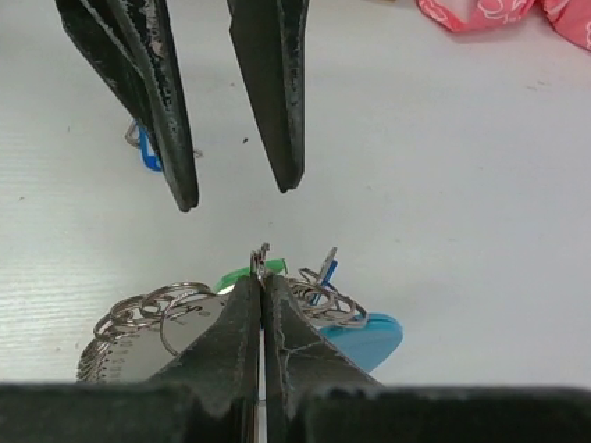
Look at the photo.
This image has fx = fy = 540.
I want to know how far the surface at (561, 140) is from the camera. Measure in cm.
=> 47
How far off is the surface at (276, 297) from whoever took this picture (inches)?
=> 5
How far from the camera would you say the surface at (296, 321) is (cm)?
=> 11
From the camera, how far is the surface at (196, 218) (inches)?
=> 14
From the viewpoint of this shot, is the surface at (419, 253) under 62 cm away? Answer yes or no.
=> Yes.
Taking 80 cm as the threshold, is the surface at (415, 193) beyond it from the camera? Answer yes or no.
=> No.
